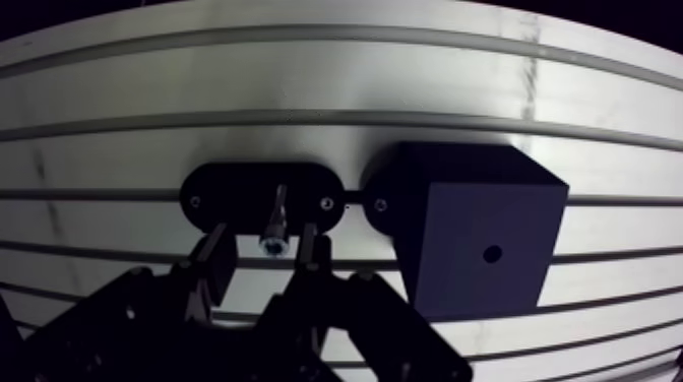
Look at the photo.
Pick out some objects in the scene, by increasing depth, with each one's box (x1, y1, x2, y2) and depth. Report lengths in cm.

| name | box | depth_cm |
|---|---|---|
| black box with hole | [364, 142, 568, 321] | 17.5 |
| black oval plate | [180, 163, 345, 235] | 22.7 |

